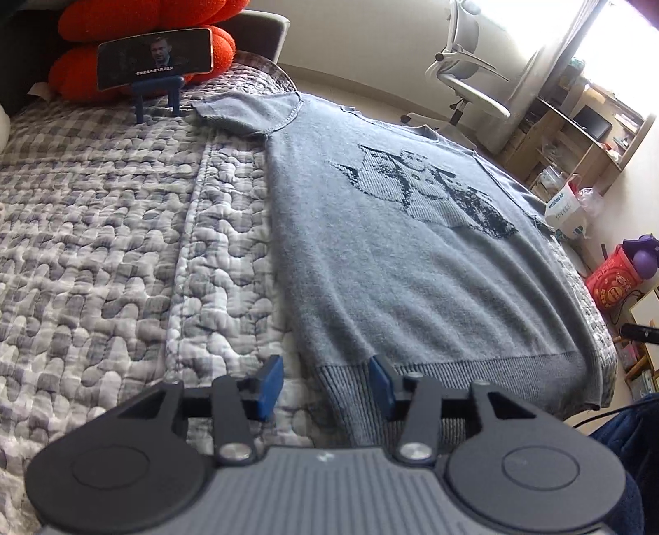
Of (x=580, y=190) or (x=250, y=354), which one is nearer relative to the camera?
(x=250, y=354)

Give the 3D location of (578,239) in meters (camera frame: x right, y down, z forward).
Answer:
(1.718, -0.344, 1.541)

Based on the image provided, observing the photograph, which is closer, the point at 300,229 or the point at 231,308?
the point at 231,308

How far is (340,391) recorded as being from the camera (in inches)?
6.60

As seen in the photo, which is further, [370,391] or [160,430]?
[370,391]

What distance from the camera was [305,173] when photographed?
28.8 cm

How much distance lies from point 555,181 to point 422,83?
122.5 centimetres

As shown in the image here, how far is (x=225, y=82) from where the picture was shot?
45.9 centimetres

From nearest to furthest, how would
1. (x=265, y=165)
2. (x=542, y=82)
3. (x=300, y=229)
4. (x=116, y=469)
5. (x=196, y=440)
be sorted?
1. (x=116, y=469)
2. (x=196, y=440)
3. (x=300, y=229)
4. (x=265, y=165)
5. (x=542, y=82)

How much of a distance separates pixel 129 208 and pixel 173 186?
0.159 feet

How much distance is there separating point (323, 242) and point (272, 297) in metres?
0.064

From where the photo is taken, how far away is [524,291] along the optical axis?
0.305m

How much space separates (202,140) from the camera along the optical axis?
31.7 cm

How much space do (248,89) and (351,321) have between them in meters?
0.475

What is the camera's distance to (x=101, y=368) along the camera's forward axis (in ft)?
0.498

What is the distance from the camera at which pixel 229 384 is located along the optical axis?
0.310 feet

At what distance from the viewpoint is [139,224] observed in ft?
0.739

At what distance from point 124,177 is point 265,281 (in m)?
0.203

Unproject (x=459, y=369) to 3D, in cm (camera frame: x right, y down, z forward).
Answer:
(10.0, 5.9, 20.9)

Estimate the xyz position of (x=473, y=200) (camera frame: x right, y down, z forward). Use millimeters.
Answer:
(216, -131, 397)

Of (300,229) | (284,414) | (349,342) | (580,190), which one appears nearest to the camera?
(284,414)

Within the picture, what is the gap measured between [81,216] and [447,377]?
0.338 metres

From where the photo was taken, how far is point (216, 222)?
9.22 inches
